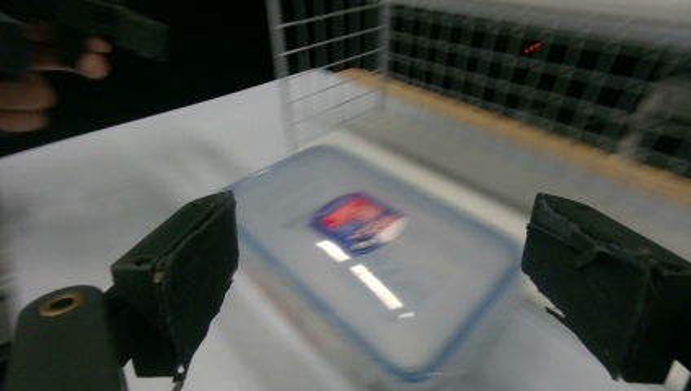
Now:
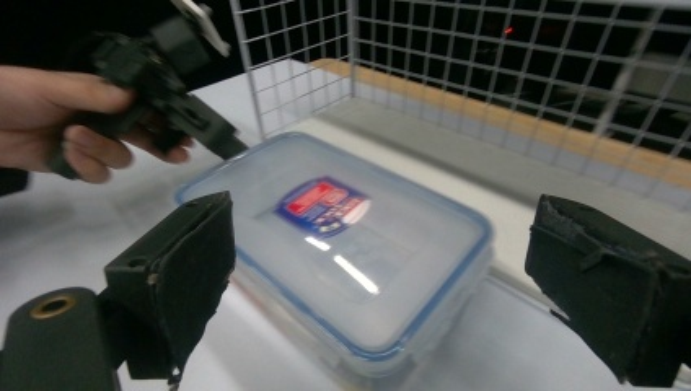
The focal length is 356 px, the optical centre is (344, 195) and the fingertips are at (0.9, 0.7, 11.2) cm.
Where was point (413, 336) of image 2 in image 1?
[447, 360]
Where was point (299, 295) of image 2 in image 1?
[334, 312]
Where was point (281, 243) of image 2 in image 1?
[315, 257]
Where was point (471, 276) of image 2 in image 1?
[504, 305]
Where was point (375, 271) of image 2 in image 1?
[410, 291]
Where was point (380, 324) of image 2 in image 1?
[415, 346]
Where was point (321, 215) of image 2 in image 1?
[356, 231]
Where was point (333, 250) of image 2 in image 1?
[368, 267]
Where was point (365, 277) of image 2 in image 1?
[400, 297]
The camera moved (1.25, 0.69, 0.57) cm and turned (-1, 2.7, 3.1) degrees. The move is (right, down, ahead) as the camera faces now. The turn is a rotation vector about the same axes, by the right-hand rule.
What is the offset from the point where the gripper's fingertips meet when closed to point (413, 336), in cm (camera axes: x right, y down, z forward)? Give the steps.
Match in image 1: (447, 360)
Lens distortion: small
With the camera's turn undone = (447, 360) rotated by (1, -2.7, -3.1) degrees = (437, 345)
Parallax in x = 437 - 413 = 24 px
Pixels from centre = 437 - 344 = 93 px
Depth = (focal length × move right - pixels from centre × move ahead) / parallax = (356 × 1.25 - 93 × 0.57) / 24 = (445 - 53.01) / 24 = 391.99 / 24 = 16.3 cm
Right of the camera = (x - centre x) × depth / focal length = (413 - 344) × 16.3 / 356 = 3.2 cm
Down from the camera = (y - centre y) × depth / focal length = (336 - 195) × 16.3 / 356 = 6.5 cm
Offset = (right, down, depth) - fingertips = (3.2, 6.5, 16.3) - (0.9, 0.7, 11.2) = (2.3, 5.8, 5.1) cm
Between the fingers? no
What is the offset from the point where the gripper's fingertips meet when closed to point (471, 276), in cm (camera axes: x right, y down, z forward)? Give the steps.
Match in image 1: (504, 305)
Lens distortion: small
With the camera's turn undone = (504, 305) rotated by (1, -2.7, -3.1) degrees = (489, 288)
Parallax in x = 489 - 471 = 18 px
Pixels from centre = 489 - 344 = 145 px
Depth = (focal length × move right - pixels from centre × move ahead) / parallax = (356 × 1.25 - 145 × 0.57) / 18 = (445 - 82.65) / 18 = 362.35 / 18 = 20.1 cm
Right of the camera = (x - centre x) × depth / focal length = (471 - 344) × 20.1 / 356 = 7.2 cm
Down from the camera = (y - centre y) × depth / focal length = (276 - 195) × 20.1 / 356 = 4.6 cm
Offset = (right, down, depth) - fingertips = (7.2, 4.6, 20.1) - (0.9, 0.7, 11.2) = (6.3, 3.9, 8.9) cm
Between the fingers? no
